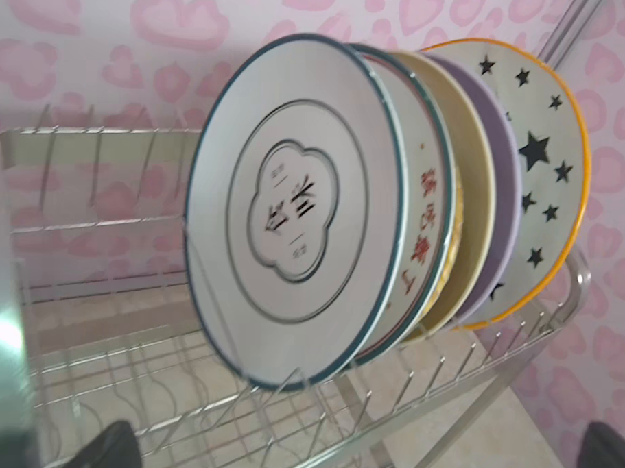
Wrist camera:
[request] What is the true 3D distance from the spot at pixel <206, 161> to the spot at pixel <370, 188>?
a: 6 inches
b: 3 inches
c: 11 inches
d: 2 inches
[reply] a
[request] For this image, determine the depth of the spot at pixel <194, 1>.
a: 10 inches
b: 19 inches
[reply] b
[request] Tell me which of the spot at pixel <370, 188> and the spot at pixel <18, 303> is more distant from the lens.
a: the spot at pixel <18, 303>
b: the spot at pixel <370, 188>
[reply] b
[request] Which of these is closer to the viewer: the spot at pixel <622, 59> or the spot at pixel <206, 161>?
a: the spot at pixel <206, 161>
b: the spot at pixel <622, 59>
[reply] a
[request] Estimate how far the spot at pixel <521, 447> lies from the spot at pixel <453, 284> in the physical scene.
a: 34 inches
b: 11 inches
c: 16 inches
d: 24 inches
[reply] d
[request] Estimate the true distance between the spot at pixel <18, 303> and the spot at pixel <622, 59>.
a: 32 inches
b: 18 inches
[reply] a
